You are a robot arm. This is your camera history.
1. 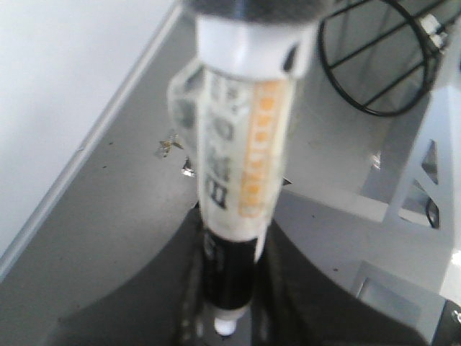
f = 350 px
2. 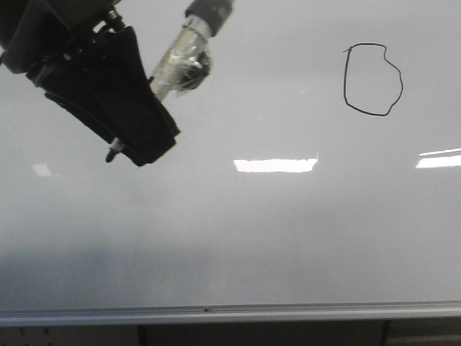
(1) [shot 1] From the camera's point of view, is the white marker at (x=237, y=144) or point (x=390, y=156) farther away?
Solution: point (x=390, y=156)
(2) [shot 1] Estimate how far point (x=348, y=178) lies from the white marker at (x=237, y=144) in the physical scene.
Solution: around 1304mm
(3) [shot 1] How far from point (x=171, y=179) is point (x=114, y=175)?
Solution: around 166mm
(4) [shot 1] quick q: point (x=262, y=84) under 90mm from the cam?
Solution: yes
